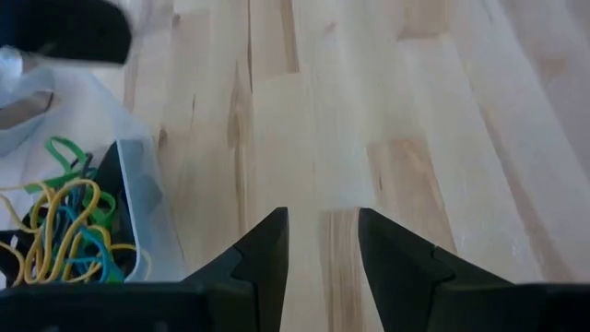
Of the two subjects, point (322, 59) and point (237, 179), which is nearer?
point (237, 179)

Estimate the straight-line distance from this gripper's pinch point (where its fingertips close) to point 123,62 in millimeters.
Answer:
116

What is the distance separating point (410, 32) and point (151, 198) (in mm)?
260

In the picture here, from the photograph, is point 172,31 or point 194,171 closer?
point 194,171

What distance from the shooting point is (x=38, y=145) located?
0.948 feet

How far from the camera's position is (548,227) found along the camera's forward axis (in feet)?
0.603

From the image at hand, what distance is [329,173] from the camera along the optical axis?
22.4cm

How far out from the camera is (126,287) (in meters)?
0.035

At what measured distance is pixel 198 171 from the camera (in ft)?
0.803

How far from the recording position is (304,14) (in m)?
0.289

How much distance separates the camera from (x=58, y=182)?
22.5 cm

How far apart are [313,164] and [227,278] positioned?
173mm

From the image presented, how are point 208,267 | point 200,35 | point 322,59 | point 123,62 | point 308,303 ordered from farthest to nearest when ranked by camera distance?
point 200,35, point 322,59, point 308,303, point 123,62, point 208,267

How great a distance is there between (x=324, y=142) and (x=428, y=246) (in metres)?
0.164

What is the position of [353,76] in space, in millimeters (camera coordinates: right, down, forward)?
(47, -78, 252)

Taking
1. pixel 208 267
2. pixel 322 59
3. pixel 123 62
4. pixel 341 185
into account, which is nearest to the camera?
pixel 208 267

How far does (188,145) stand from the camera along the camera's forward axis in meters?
0.257

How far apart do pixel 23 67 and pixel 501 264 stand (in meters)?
0.440

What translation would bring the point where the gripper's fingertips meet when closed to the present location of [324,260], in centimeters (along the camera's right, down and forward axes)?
(0.8, 4.3, 9.2)

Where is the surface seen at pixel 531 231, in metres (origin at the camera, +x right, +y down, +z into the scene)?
(0.146, 0.039, 0.185)

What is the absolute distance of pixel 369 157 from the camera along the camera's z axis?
22.3 cm

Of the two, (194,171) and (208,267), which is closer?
(208,267)

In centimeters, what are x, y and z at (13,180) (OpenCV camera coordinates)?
(-26.8, 1.1, 27.8)

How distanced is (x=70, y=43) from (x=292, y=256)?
0.165m

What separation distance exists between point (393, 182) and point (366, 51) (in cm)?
12.2

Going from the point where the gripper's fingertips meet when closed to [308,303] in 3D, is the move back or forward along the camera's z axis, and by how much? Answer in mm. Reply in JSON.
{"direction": "forward", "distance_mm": 83}

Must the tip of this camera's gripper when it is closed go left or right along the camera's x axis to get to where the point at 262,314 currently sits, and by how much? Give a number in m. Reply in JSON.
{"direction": "left", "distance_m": 0.018}
